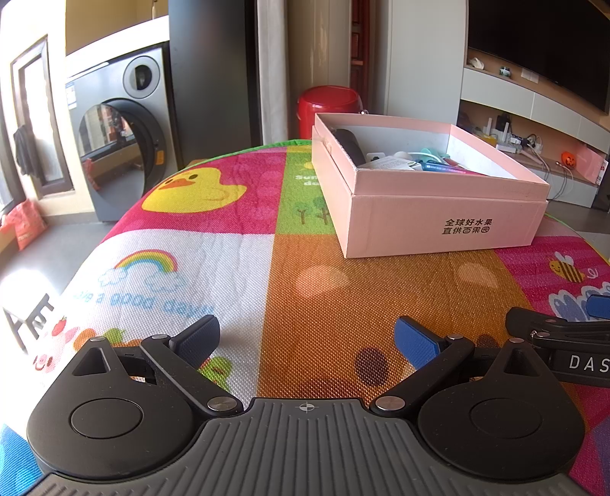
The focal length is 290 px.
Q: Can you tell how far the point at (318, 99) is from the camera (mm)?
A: The camera is 968 mm from the point at (318, 99).
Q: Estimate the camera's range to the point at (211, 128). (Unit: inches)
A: The depth is 40.7 in.
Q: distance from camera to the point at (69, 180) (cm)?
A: Somewhere near 117.9 cm.
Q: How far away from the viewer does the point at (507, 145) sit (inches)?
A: That's 62.0 in.
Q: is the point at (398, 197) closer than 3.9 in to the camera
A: Nope.
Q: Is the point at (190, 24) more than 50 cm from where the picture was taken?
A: Yep.
